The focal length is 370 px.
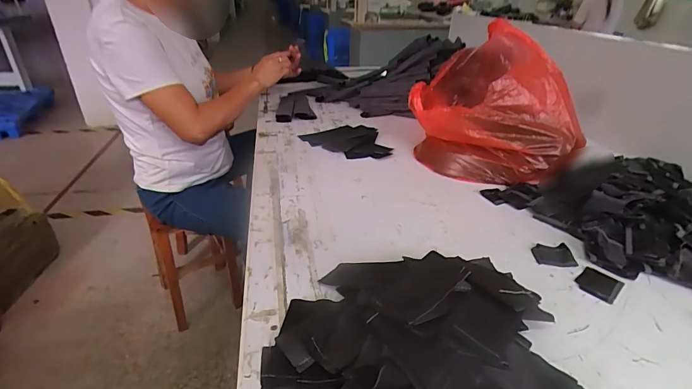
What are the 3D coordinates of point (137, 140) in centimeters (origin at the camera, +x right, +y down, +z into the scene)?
(-56.9, -14.8, 101.5)

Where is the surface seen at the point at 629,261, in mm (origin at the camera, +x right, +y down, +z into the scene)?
(403, 96, 528)

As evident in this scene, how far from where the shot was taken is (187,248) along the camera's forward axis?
1.781 m

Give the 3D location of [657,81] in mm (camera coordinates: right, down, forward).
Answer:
(909, -329, 1082)

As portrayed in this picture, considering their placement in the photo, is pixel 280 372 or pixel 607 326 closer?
pixel 280 372

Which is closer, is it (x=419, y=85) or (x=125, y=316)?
(x=419, y=85)

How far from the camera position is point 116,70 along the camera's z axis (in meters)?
0.868

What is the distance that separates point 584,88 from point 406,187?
819 mm

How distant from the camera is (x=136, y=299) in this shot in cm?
151.4

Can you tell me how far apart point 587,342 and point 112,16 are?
1065 mm

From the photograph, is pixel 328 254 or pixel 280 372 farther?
pixel 328 254

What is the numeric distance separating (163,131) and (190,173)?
139 millimetres

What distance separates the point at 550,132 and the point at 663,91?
67.1 centimetres

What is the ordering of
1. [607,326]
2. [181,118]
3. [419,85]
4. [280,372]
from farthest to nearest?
1. [181,118]
2. [419,85]
3. [607,326]
4. [280,372]

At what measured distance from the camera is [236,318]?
4.630ft

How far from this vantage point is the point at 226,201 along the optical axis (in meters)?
1.037

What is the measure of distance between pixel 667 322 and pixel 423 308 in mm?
325

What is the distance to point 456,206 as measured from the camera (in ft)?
2.219

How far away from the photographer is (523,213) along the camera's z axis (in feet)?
2.161

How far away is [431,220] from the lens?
0.633 meters

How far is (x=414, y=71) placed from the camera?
43.33 inches

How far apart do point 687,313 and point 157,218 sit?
118.3cm

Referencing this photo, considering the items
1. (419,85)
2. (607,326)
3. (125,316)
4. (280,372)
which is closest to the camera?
(280,372)
